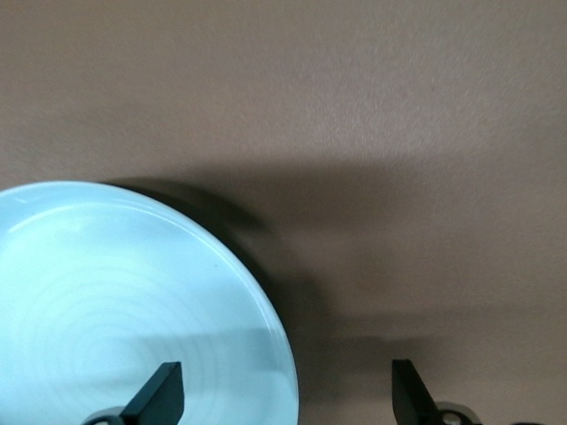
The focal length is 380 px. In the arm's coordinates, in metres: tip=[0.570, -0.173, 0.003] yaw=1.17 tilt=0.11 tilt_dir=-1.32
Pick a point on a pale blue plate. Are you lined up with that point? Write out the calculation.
Pale blue plate: pixel (116, 320)
Where the gripper would land: (288, 367)
Gap right in the image ≈ -0.085 m
Gap up in the image ≈ 0.015 m
Image right, in the arm's axes = (cos(yaw), sin(yaw)) = (cos(1.17), sin(1.17)) = (0.390, 0.921)
Image up, in the arm's axes = (-sin(yaw), cos(yaw)) = (-0.921, 0.390)
Move = gap right * image right + gap up * image up = -0.085 * (0.390, 0.921) + 0.015 * (-0.921, 0.390) = (-0.047, -0.072) m
New position = tip + move = (0.570, -0.173) + (-0.047, -0.072) = (0.523, -0.245) m
Distance to move = sqrt((-0.047)^2 + (-0.072)^2) = 0.086 m
Lined up (within 0.02 m)? 0.086 >= 0.02, so no
